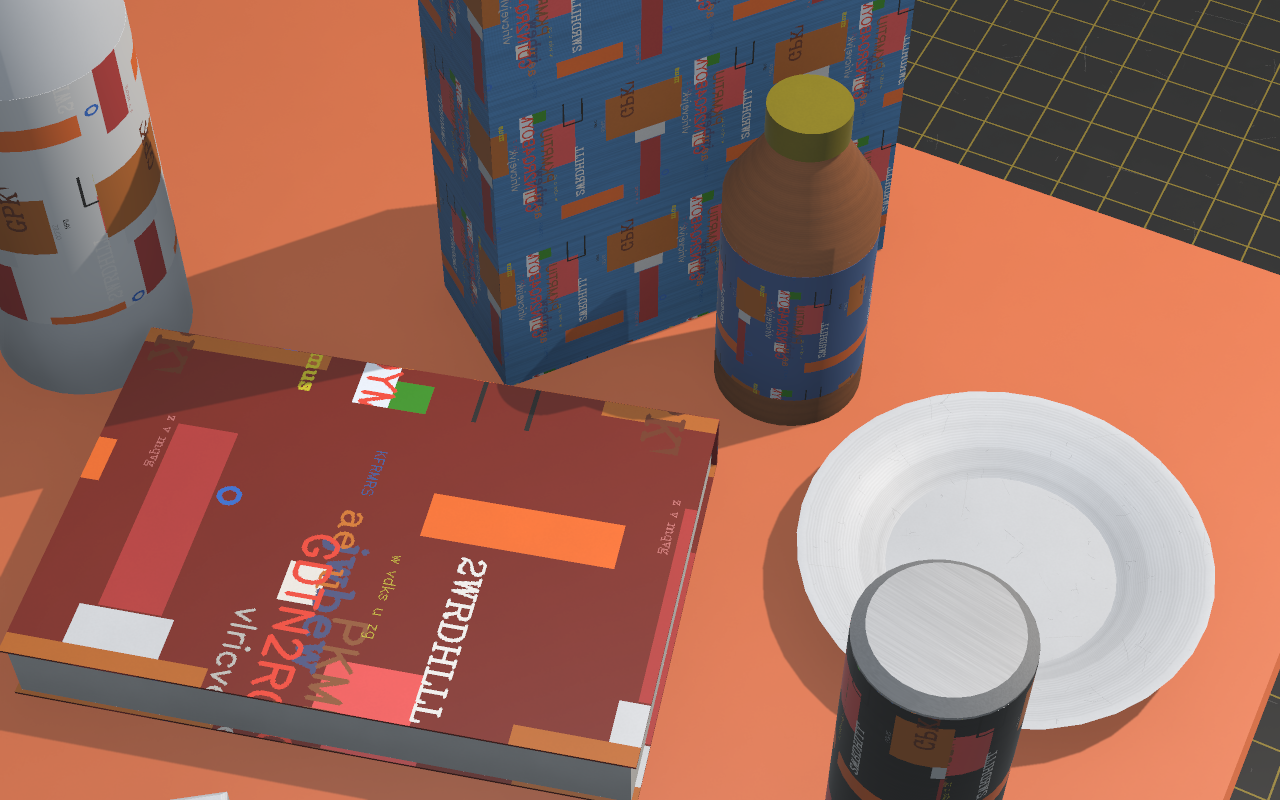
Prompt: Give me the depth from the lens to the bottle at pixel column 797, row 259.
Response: 750 mm

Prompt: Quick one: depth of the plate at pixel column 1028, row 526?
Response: 785 mm

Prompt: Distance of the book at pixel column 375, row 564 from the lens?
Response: 745 mm

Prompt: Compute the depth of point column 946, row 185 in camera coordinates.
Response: 904 mm

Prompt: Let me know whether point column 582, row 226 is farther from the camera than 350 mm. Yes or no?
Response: yes

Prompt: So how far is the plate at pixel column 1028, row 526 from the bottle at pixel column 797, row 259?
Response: 133 mm

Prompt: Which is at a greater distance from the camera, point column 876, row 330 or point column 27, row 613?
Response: point column 876, row 330

